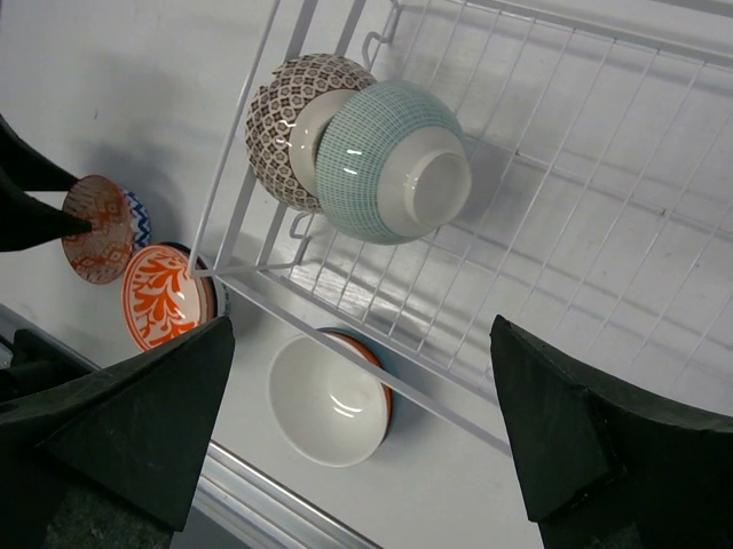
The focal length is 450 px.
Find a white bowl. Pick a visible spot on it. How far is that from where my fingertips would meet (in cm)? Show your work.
Where the fingertips would meet: pixel (359, 328), depth ≈ 14.9 cm
White bowl: pixel (326, 400), depth ≈ 42.3 cm
Forward = object depth − fingertip depth = 42.3 − 14.9 = 27.4 cm
Right of the fingertips ≈ -4.0 cm
Down from the fingertips ≈ 10.3 cm
Distance = √(forward² + right² + down²) = √(27.4² + (-4.0)² + 10.3²) = 29.5 cm
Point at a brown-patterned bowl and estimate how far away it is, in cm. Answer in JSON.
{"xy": [281, 114], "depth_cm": 28.6}
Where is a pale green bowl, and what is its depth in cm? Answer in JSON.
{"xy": [389, 160], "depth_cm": 26.1}
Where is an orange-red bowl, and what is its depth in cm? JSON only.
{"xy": [166, 297], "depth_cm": 48.0}
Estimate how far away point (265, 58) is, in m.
0.443
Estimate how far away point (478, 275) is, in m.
0.377
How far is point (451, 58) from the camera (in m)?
0.371
